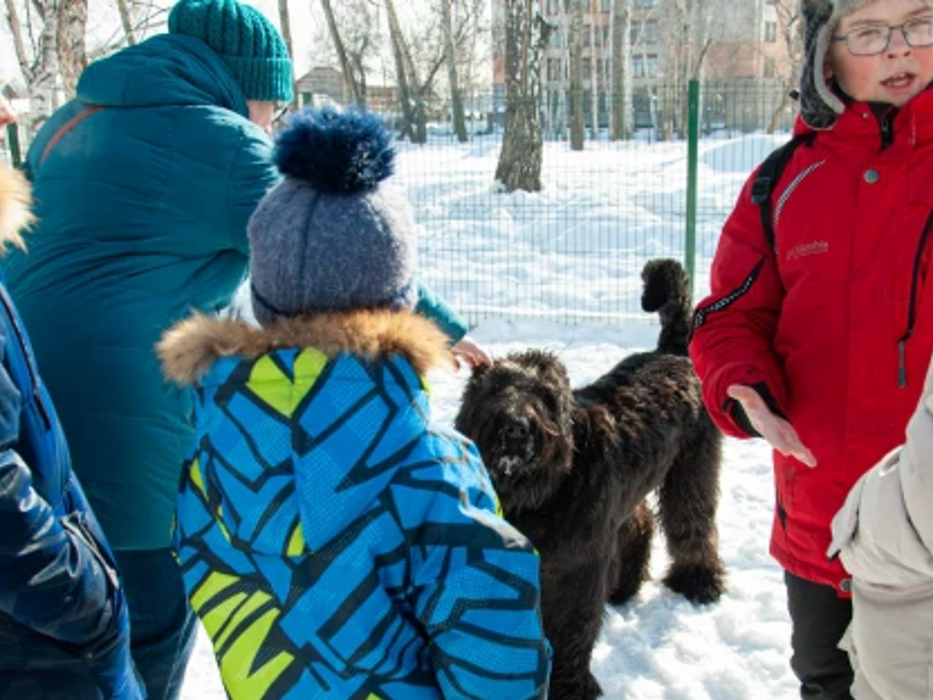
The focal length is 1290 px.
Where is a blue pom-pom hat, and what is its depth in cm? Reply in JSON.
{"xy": [333, 220], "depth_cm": 142.7}
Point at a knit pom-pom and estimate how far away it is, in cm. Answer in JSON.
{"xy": [337, 149], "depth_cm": 142.7}
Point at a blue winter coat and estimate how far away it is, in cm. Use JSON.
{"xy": [355, 591], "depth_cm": 142.4}
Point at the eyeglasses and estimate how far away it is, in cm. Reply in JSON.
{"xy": [884, 37], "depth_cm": 174.4}
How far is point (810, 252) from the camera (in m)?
1.819
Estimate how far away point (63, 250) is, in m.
1.939
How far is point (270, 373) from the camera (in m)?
1.426
